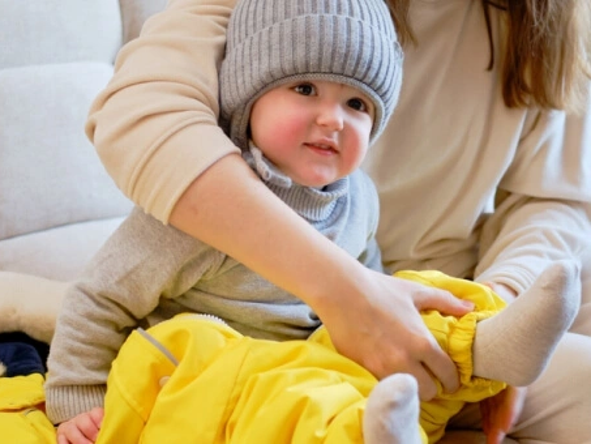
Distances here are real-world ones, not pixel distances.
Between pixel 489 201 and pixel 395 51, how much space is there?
1.20ft

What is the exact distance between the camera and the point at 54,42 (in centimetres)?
150

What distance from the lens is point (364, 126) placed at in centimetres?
102

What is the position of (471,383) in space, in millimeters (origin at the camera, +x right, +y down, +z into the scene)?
(167, 152, 910)

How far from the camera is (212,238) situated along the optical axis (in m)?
0.93

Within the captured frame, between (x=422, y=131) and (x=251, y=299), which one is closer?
(x=251, y=299)

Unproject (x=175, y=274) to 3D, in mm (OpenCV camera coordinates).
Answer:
(-123, 54, 991)

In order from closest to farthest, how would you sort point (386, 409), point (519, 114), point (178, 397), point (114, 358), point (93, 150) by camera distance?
point (386, 409)
point (178, 397)
point (114, 358)
point (519, 114)
point (93, 150)

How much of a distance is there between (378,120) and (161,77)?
0.24m

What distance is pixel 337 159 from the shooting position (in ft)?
3.33

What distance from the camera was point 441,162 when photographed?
1.28 metres

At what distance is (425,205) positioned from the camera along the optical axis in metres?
1.29

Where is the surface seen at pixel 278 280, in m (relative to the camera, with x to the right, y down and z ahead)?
(-0.02, 0.05, 0.90)

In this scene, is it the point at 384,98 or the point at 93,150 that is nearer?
the point at 384,98

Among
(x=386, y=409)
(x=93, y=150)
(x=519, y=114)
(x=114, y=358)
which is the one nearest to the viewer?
(x=386, y=409)

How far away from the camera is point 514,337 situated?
82cm

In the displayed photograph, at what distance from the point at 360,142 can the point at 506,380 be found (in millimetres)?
305

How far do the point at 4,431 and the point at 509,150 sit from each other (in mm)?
708

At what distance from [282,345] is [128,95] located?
309mm

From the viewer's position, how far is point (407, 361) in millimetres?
861

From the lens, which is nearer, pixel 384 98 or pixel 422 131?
pixel 384 98

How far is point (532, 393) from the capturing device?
996 millimetres

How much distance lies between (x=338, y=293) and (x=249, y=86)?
0.81 feet
